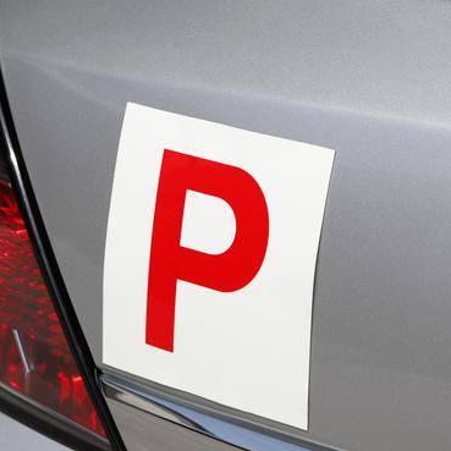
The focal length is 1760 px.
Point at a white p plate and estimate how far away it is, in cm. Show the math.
Location: (215, 262)
Endpoints: (191, 117), (237, 408)
Size in pixels = √((237 − 191)² + (408 − 117)²) = 295 px
Actual size ≈ 15.0 cm
Depth = focal length × actual size / size in pixels = 1760 × 15.0 / 295 = 89.5 cm
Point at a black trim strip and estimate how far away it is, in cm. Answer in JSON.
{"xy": [36, 220], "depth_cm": 97.1}
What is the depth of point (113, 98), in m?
0.928
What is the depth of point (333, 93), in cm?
87.5
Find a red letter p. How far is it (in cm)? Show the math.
Location: (194, 260)
Endpoints: (158, 346), (229, 165)
Size in pixels = √((229 − 158)² + (346 − 165)²) = 194 px
Actual size ≈ 9.9 cm
Depth = focal length × actual size / size in pixels = 1760 × 9.9 / 194 = 89.8 cm
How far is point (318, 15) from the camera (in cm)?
90.4
